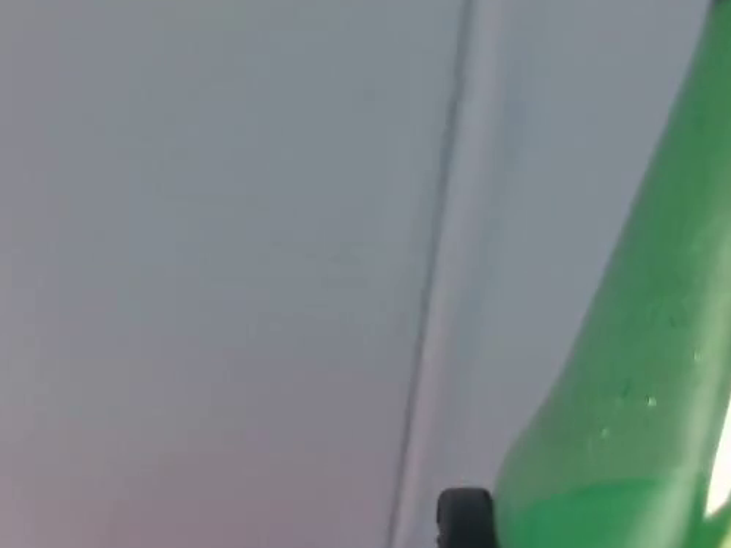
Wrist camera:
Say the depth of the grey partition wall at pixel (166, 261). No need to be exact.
approx. 46 centimetres

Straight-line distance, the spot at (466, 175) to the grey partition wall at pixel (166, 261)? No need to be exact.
approx. 17 centimetres

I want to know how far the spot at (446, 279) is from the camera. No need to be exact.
approx. 52 centimetres

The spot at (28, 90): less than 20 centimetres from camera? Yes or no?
no

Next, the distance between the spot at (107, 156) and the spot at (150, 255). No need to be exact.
approx. 6 centimetres

